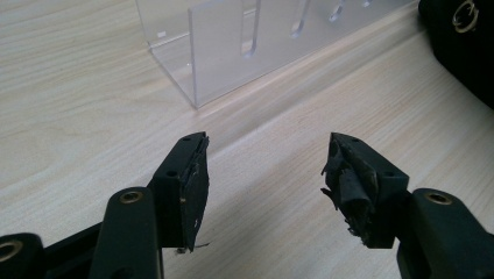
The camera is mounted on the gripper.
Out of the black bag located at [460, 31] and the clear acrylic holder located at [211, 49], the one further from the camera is the black bag.
